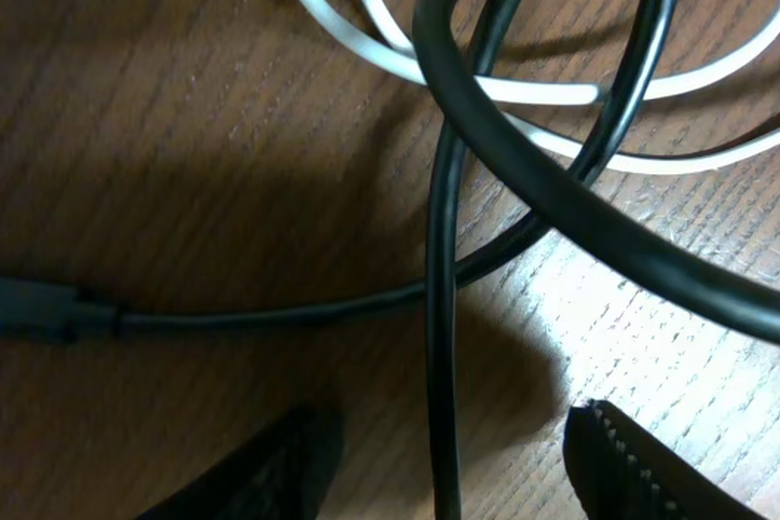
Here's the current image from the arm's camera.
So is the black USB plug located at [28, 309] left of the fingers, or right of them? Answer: Left.
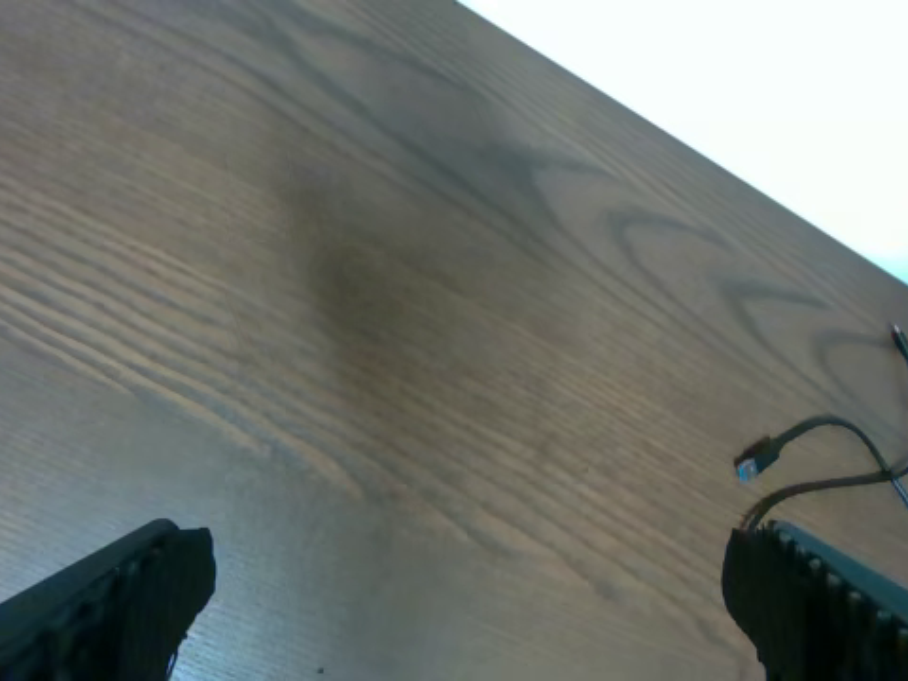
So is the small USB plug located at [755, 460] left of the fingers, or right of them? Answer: Right.
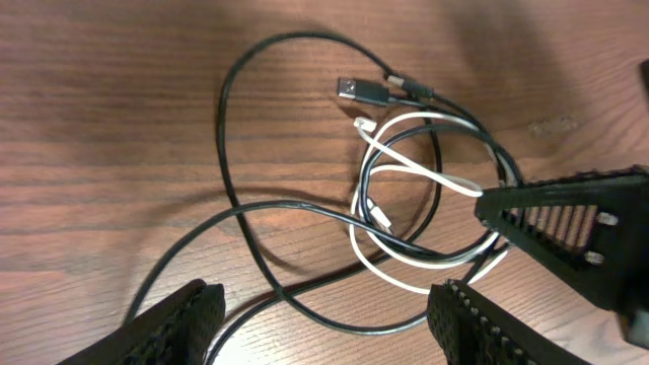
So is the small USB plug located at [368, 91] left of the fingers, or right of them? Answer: Right.
